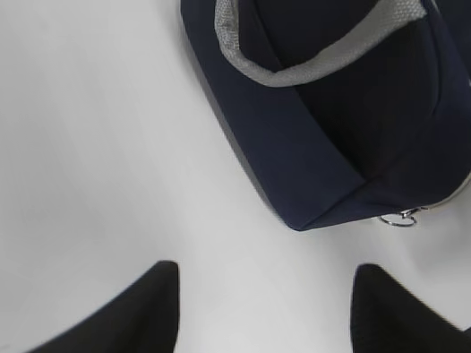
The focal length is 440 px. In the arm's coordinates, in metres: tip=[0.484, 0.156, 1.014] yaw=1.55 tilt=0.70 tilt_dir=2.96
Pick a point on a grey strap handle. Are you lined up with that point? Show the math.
Grey strap handle: pixel (389, 15)
Spot straight below the gripper: (224, 335)
Gap right in the image ≈ 0.062 m
Gap up in the image ≈ 0.143 m
Image right, in the arm's axes = (cos(yaw), sin(yaw)) = (cos(1.55), sin(1.55)) = (0.021, 1.000)
Image up, in the arm's axes = (-sin(yaw), cos(yaw)) = (-1.000, 0.021)
Move = gap right * image right + gap up * image up = 0.062 * (0.021, 1.000) + 0.143 * (-1.000, 0.021) = (-0.142, 0.065) m
Target = tip + move = (0.484, 0.156) + (-0.142, 0.065) = (0.342, 0.221) m
Distance to move = sqrt((-0.142)^2 + 0.065^2) = 0.156 m
Lined up (within 0.02 m)? 0.156 >= 0.02, so no
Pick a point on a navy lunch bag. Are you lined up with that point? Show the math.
Navy lunch bag: pixel (365, 107)
Spot straight below the gripper: (224, 335)
Gap right in the image ≈ 0.067 m
Gap up in the image ≈ 0.121 m
Image right, in the arm's axes = (cos(yaw), sin(yaw)) = (cos(1.55), sin(1.55)) = (0.021, 1.000)
Image up, in the arm's axes = (-sin(yaw), cos(yaw)) = (-1.000, 0.021)
Move = gap right * image right + gap up * image up = 0.067 * (0.021, 1.000) + 0.121 * (-1.000, 0.021) = (-0.120, 0.070) m
Target = tip + move = (0.484, 0.156) + (-0.120, 0.070) = (0.364, 0.226) m
Distance to move = sqrt((-0.120)^2 + 0.070^2) = 0.139 m
Lined up (within 0.02 m)? 0.139 >= 0.02, so no
